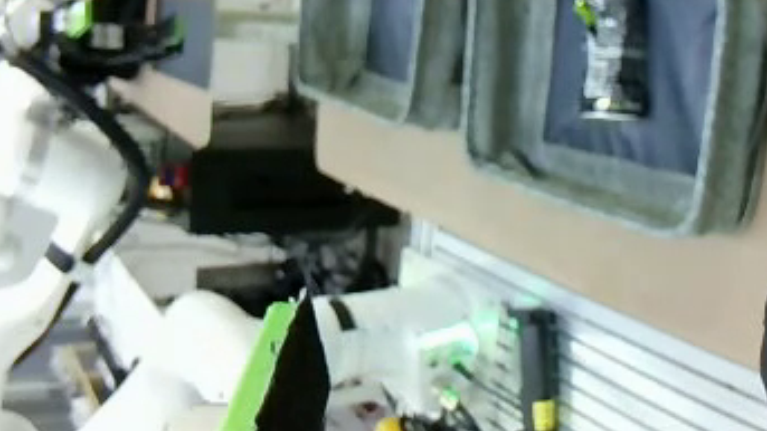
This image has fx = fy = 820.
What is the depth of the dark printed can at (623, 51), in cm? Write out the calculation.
Real size ≈ 4.9 cm
Endpoints: (586, 53), (644, 51)
Size in pixels = √((644 − 586)² + (53 − 51)²) = 58 px
Depth = focal length × real size / size in pixels = 820 × 4.9 / 58 = 69.3 cm
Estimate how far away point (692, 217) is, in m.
0.560
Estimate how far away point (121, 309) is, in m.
2.547
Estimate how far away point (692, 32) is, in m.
0.651
